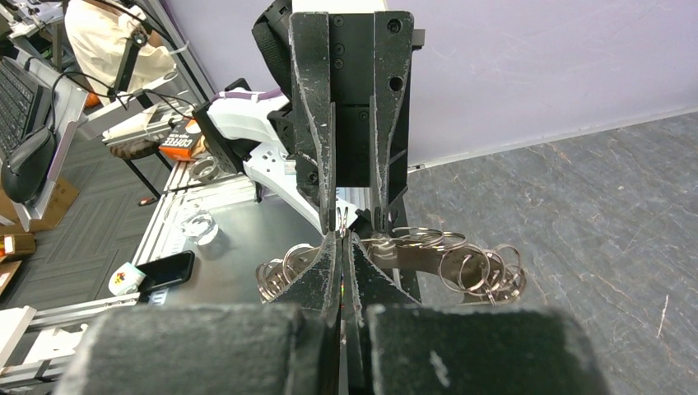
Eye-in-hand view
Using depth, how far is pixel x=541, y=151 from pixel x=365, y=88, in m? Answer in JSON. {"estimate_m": 0.637}
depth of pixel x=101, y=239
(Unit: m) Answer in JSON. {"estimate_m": 2.185}
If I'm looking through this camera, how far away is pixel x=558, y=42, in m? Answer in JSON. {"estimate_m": 0.639}
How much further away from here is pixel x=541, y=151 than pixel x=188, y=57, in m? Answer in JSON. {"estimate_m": 0.095}
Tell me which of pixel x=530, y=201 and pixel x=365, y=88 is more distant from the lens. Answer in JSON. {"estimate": "pixel x=530, y=201"}
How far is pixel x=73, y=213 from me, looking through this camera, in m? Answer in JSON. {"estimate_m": 2.461}
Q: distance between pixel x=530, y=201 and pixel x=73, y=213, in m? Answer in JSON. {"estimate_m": 2.897}
